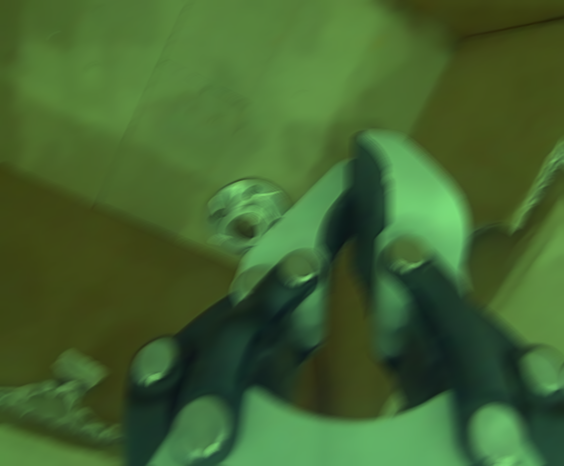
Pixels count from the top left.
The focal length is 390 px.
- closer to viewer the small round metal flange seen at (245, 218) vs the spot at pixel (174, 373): The spot at pixel (174, 373).
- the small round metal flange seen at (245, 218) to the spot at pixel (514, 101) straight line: 18.7 centimeters.
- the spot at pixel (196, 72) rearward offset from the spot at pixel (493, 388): 19.4 centimeters.
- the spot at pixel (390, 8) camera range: 23.1 centimeters.
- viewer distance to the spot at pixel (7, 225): 23.8 centimeters.
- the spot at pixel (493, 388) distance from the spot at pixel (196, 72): 25.1 centimeters.
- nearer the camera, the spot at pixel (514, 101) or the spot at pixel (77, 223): The spot at pixel (514, 101).
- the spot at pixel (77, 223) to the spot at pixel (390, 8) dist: 24.2 centimeters.
